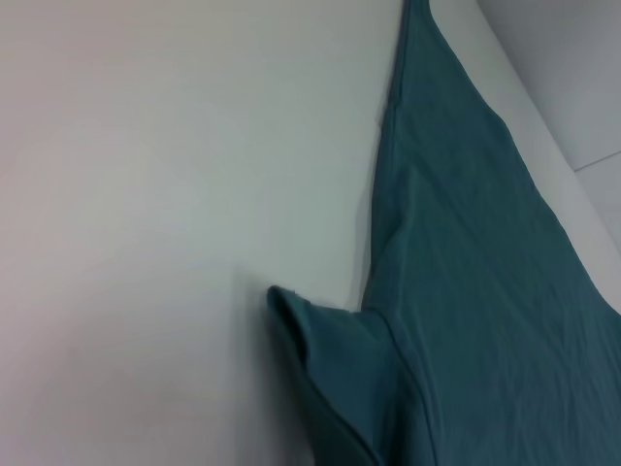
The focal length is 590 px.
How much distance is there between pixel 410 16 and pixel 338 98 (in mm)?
227

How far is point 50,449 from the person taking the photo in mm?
144

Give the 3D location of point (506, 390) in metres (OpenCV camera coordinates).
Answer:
(0.132, 0.100, 0.389)

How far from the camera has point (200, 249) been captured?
0.212 meters

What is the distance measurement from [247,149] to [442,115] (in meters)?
0.295

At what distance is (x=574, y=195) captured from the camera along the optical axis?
0.916m

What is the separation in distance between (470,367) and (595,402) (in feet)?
0.909

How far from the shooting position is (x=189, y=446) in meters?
0.177

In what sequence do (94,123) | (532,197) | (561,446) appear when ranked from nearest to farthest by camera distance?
(94,123), (561,446), (532,197)

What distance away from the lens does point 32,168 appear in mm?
170

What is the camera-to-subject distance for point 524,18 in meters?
0.860

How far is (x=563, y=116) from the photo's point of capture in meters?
0.940

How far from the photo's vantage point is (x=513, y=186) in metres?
0.609

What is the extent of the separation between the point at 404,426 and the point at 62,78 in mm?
199

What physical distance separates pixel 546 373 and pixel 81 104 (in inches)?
16.24

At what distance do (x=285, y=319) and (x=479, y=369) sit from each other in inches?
7.15

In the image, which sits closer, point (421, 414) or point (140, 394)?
point (140, 394)

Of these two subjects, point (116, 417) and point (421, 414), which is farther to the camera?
point (421, 414)

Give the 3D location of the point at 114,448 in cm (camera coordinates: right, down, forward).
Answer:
(-5.0, 5.6, 15.8)

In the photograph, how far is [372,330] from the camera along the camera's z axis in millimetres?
281

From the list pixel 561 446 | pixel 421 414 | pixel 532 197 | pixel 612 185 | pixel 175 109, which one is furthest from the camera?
pixel 612 185

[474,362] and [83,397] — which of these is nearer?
[83,397]

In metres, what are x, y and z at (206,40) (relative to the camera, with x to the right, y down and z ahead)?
(-0.044, -0.088, 0.266)
